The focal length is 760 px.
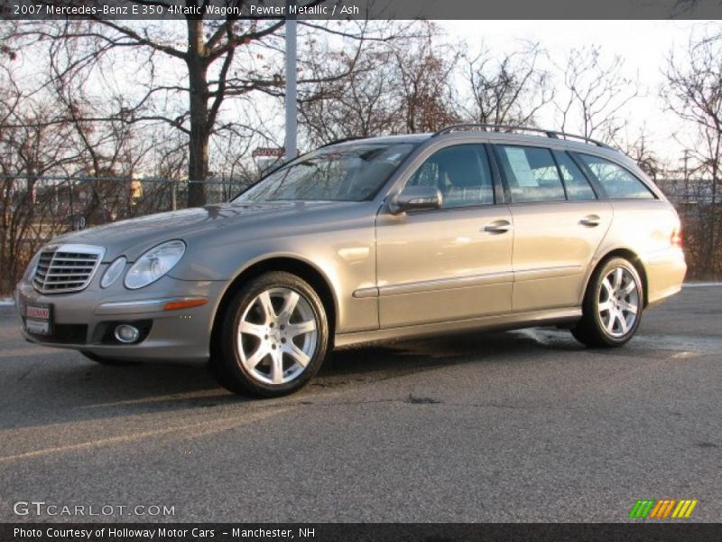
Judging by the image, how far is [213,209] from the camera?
5188 millimetres

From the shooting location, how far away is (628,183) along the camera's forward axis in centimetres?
669

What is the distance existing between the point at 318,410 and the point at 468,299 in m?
1.53

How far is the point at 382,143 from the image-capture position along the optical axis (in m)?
5.76

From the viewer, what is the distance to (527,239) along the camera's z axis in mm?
5668

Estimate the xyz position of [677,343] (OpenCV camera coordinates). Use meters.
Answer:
(2.77, 0.64, 6.70)

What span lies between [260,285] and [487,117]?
15.2 m

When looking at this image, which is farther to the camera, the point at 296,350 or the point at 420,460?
the point at 296,350

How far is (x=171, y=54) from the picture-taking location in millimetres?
15656

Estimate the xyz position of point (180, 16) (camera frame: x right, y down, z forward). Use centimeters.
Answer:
(-362, -510, 1534)

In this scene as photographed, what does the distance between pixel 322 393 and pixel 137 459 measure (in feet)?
5.05

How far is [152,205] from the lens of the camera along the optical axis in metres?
11.9

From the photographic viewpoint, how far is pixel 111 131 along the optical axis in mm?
14375

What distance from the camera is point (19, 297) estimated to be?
4773mm

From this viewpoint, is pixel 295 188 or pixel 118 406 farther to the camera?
pixel 295 188

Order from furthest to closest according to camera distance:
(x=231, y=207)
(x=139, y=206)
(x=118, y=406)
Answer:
(x=139, y=206) > (x=231, y=207) > (x=118, y=406)

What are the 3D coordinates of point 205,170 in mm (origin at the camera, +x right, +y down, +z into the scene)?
(-3004, -1942, 14734)

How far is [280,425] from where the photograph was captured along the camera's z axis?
400 cm

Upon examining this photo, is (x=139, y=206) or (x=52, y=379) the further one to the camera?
(x=139, y=206)

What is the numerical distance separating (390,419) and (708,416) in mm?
1778

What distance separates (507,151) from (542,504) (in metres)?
3.48

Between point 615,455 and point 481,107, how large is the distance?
15845 mm

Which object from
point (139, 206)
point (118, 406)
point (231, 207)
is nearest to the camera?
point (118, 406)
